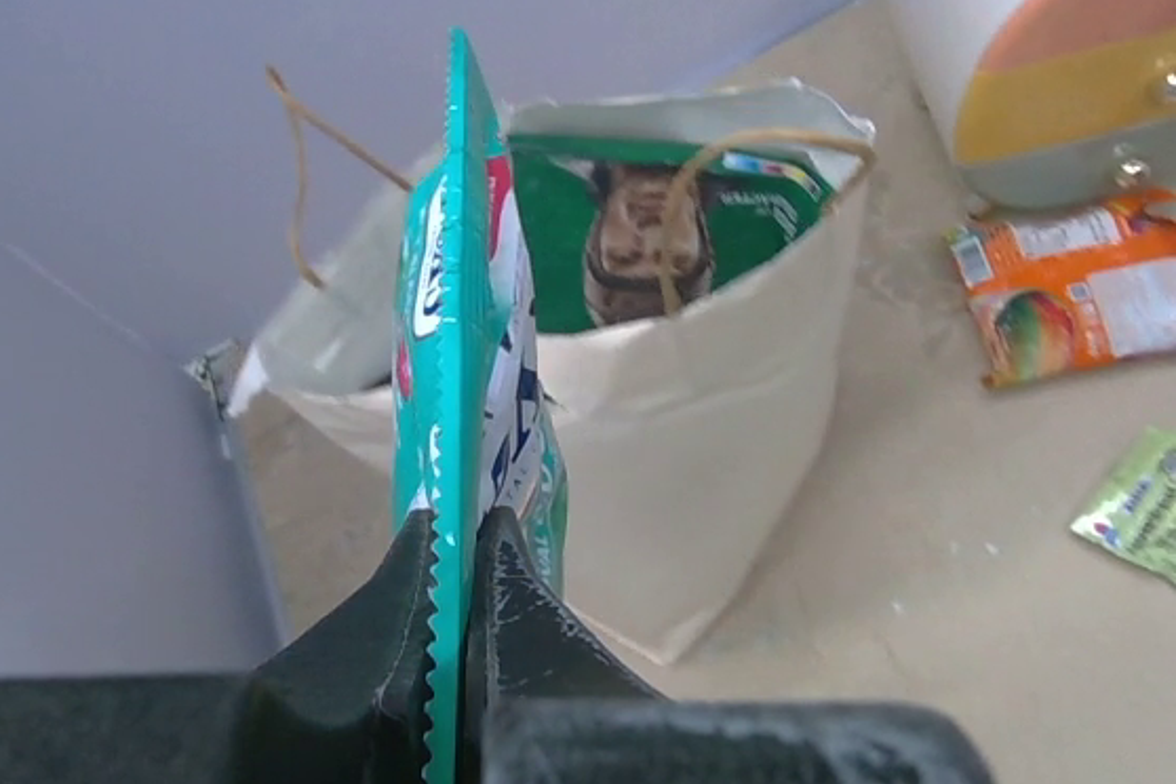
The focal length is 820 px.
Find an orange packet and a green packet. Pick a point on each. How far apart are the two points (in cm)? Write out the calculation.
Orange packet: at (1071, 294), depth ≈ 55.0 cm
Green packet: at (1126, 521), depth ≈ 50.9 cm
Offset in the image plane ≈ 14.8 cm
Depth offset = 55.0 - 50.9 = 4.1 cm
Total distance = sqrt(offset in the image plane^2 + depth offset^2) = sqrt(14.8^2 + 4.1^2) = 15.4 cm
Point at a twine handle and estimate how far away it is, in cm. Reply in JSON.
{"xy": [812, 138], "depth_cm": 36.5}
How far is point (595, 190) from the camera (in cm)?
44.8
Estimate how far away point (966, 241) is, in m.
0.593
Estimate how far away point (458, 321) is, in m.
0.119
